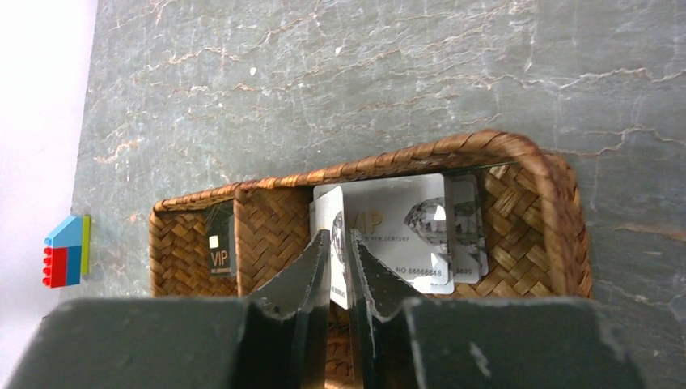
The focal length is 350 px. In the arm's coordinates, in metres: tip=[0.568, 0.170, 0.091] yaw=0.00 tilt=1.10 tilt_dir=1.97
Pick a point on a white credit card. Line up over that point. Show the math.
White credit card: pixel (327, 219)
Going straight down, the gripper lands at: (389, 233)
Gap right in the image ≈ -0.037 m
Gap up in the image ≈ 0.008 m
Image right, in the arm's axes = (cos(yaw), sin(yaw)) = (cos(0.00), sin(0.00)) = (1.000, 0.000)
Image up, in the arm's axes = (-sin(yaw), cos(yaw)) = (0.000, 1.000)
Move = gap right × image right + gap up × image up = -0.037 × (1.000, 0.000) + 0.008 × (0.000, 1.000) = (-0.037, 0.008) m
Goal = tip + move = (0.568, 0.170) + (-0.037, 0.008) = (0.531, 0.178) m
Distance to move = √((-0.037)² + 0.008²) = 0.038 m
Lined up before the move (within 0.02 m)? 0.038 ≥ 0.02, so no
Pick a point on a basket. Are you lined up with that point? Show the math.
Basket: pixel (268, 202)
Going straight down, the gripper lands at: (389, 233)
Gap right in the image ≈ -0.067 m
Gap up in the image ≈ 0.018 m
Image right, in the arm's axes = (cos(yaw), sin(yaw)) = (cos(0.00), sin(0.00)) = (1.000, 0.000)
Image up, in the arm's axes = (-sin(yaw), cos(yaw)) = (0.000, 1.000)
Move = gap right × image right + gap up × image up = -0.067 × (1.000, 0.000) + 0.018 × (0.000, 1.000) = (-0.067, 0.018) m
Goal = tip + move = (0.568, 0.170) + (-0.067, 0.018) = (0.501, 0.188) m
Distance to move = √((-0.067)² + 0.018²) = 0.069 m
Lined up (within 0.02 m)? 0.069 ≥ 0.02, so no
